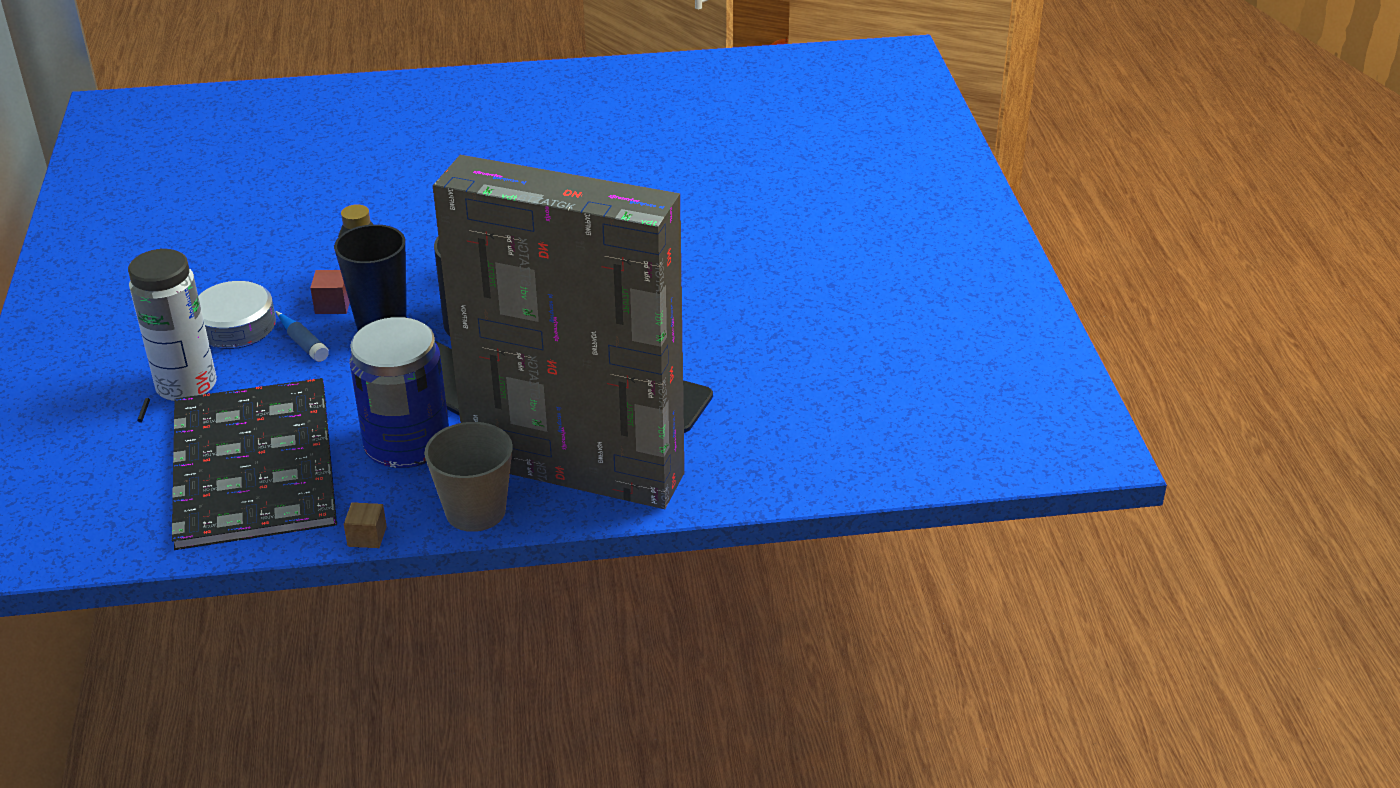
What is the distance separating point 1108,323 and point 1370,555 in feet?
2.081

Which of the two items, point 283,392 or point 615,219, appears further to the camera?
point 283,392

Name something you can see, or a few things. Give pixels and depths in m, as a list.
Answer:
- jar (398, 390): 1.611 m
- book (251, 464): 1.664 m

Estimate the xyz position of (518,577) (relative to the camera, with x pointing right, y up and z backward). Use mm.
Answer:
(-259, -262, -2461)

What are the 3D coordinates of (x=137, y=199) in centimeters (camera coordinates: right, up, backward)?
(-67.5, 23.3, -207.0)

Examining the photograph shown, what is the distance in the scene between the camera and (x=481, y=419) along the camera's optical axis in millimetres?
1636

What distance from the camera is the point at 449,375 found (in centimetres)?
177.9

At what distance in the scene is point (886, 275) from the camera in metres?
1.933

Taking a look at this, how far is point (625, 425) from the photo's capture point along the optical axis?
1.578 meters

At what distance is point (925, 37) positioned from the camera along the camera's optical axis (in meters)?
2.393

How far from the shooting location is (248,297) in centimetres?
184.5

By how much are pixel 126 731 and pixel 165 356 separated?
2.423 feet

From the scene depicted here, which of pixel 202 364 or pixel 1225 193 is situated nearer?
pixel 202 364

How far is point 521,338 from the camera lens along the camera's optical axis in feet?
5.108

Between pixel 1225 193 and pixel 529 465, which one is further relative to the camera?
pixel 1225 193

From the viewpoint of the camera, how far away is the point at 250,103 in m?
2.255

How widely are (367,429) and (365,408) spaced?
2.7 centimetres

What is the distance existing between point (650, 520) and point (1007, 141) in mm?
1441
